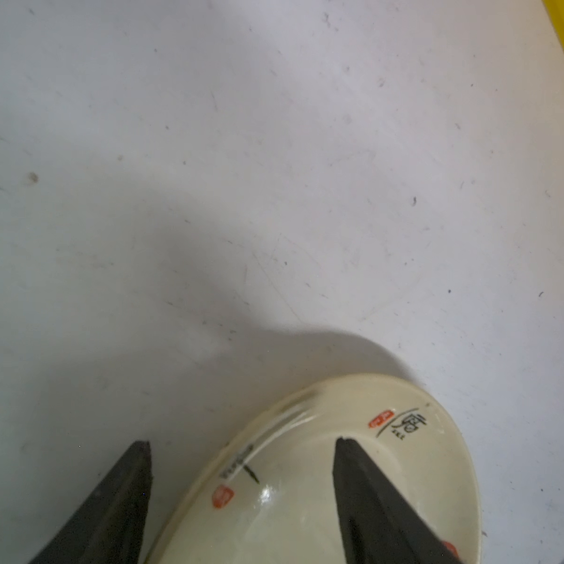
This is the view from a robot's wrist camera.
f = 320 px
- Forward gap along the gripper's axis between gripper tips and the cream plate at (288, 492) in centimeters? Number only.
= 0.5
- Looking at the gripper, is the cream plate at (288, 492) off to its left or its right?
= right
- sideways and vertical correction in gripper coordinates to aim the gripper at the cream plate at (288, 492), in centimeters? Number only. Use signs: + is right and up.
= [1.6, -2.3]
